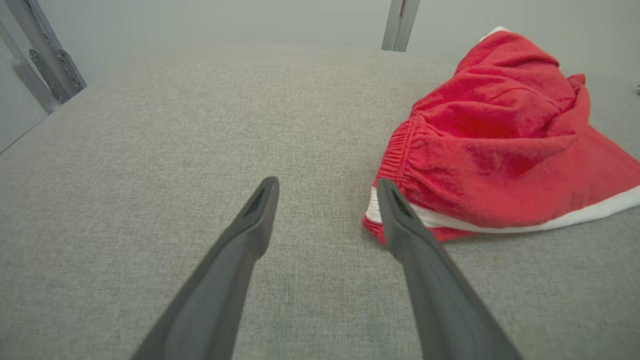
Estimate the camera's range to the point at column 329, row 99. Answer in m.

I'd estimate 0.272 m.

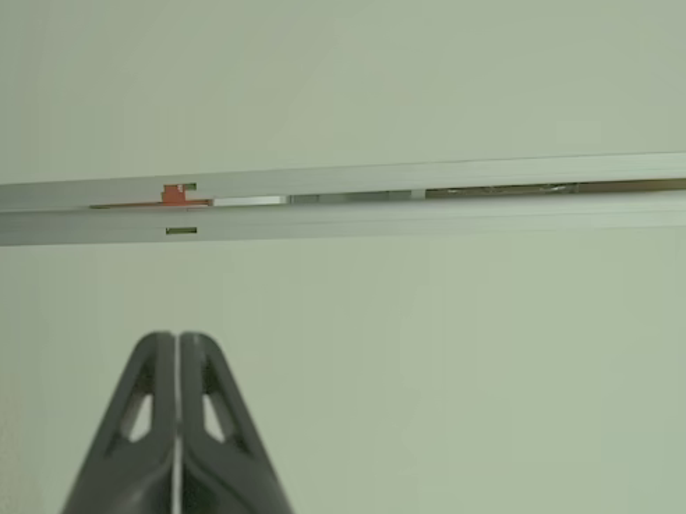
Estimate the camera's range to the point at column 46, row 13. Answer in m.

I'd estimate 0.620 m.

